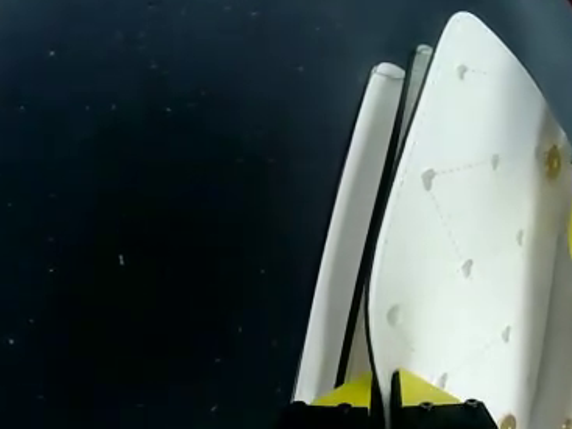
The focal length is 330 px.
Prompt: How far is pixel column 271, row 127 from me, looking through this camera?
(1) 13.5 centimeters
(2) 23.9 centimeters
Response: 1

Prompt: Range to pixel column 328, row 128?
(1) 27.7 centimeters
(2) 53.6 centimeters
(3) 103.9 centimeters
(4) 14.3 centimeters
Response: 4

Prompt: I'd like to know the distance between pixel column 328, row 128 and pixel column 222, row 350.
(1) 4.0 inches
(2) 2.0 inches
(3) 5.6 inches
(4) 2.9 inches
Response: 1

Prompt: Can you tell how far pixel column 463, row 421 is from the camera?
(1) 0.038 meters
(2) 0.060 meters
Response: 2

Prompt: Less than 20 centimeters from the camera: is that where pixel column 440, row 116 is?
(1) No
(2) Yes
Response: 2

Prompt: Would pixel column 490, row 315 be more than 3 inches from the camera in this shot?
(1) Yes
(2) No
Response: 1

